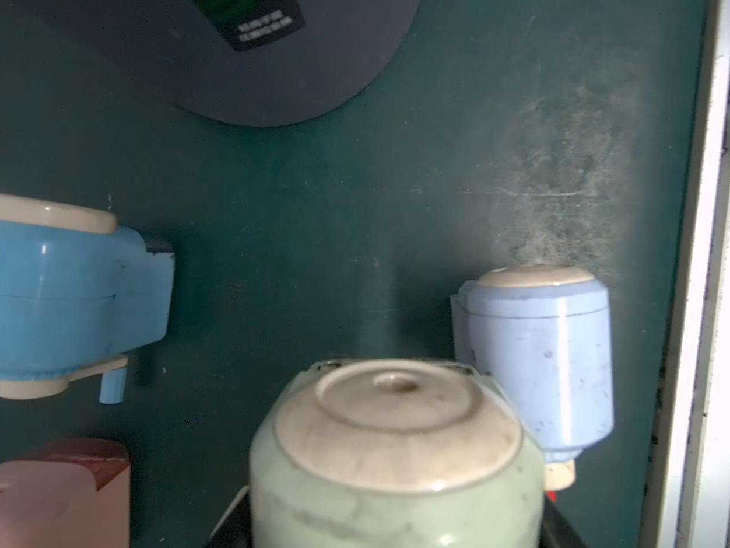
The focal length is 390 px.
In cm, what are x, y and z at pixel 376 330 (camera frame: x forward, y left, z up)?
(23.0, -0.8, -3.1)

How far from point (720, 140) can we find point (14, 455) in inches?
17.85

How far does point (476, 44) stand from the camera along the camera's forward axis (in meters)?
0.222

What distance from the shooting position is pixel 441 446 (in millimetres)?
63

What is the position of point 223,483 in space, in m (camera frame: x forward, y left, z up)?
(0.241, 0.085, -0.118)

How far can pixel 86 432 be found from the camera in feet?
0.814

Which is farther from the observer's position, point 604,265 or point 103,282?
point 604,265

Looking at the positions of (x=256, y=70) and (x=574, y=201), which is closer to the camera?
(x=256, y=70)

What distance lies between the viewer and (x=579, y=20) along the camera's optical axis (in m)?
0.217

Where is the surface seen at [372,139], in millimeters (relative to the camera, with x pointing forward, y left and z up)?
(228, -5, 72)

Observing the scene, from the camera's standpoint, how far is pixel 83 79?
0.243m

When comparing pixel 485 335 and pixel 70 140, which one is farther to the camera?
pixel 70 140

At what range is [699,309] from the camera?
0.704 feet

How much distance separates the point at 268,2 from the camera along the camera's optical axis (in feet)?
0.398

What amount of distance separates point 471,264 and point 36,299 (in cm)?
20.3

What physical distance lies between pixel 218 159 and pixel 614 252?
0.236 m

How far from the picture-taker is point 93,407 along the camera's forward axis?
0.811ft

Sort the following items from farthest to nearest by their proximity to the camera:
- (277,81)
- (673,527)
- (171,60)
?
(673,527)
(277,81)
(171,60)

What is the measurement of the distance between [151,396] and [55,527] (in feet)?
0.228

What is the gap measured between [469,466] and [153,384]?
0.767 ft

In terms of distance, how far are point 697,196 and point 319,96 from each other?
0.716ft

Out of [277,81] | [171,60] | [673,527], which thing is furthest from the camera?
[673,527]

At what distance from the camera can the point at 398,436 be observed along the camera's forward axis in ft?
0.212
